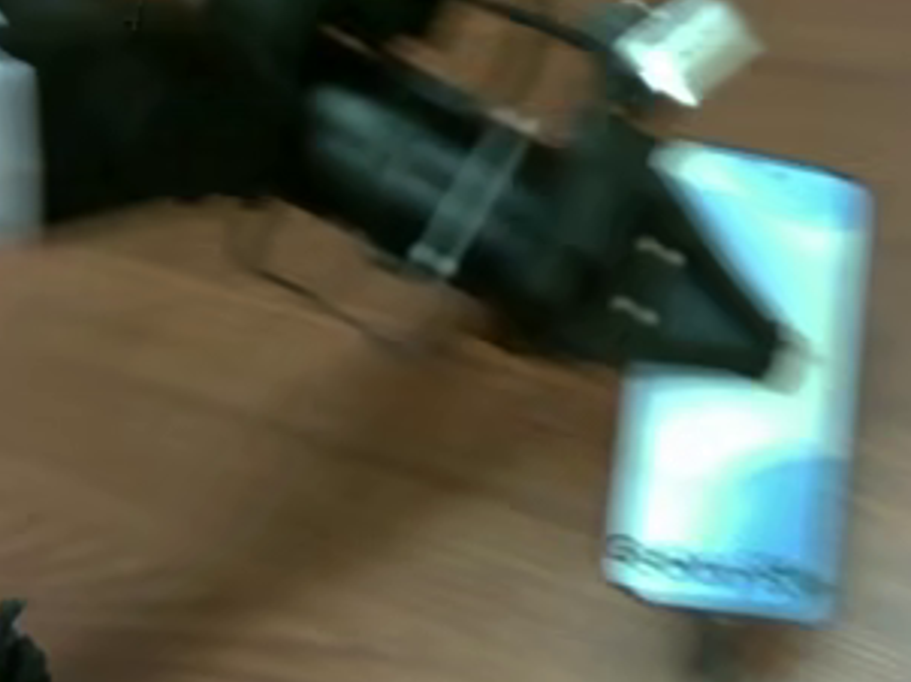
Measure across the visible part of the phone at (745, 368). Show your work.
Actual size: about 16.2 cm
Edge pixels: (716, 614), (771, 158)
Size in pixels = sqrt((771 - 716)^2 + (614 - 158)^2) = 459 px
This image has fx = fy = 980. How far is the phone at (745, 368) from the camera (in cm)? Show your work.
Depth = focal length * actual size / size in pixels = 980 * 16.2 / 459 = 34.6 cm
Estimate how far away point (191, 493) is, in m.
0.523
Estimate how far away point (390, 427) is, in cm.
51.0
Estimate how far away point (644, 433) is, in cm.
33.6
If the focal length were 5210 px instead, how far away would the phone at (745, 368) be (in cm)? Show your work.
Depth = focal length * actual size / size in pixels = 5210 * 16.2 / 459 = 183.9 cm
